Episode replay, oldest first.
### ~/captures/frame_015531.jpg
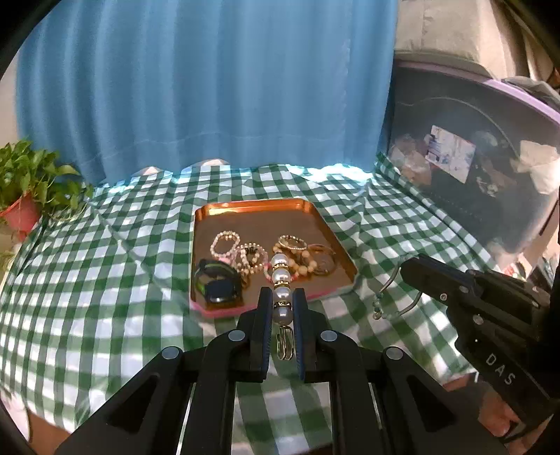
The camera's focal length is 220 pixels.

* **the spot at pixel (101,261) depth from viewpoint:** 30 centimetres
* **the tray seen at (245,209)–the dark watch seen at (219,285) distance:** 21 centimetres
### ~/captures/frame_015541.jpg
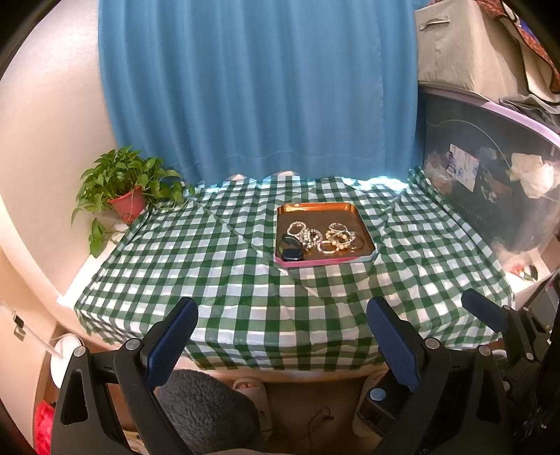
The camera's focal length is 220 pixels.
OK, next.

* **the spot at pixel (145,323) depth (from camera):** 39 centimetres
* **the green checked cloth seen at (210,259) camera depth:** 54 centimetres
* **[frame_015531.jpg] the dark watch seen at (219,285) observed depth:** 28 centimetres
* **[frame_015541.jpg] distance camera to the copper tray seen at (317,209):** 68 centimetres
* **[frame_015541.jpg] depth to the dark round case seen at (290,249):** 52 centimetres
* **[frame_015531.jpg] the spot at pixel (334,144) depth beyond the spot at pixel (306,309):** 48 centimetres
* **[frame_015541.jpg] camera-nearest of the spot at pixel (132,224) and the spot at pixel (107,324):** the spot at pixel (107,324)
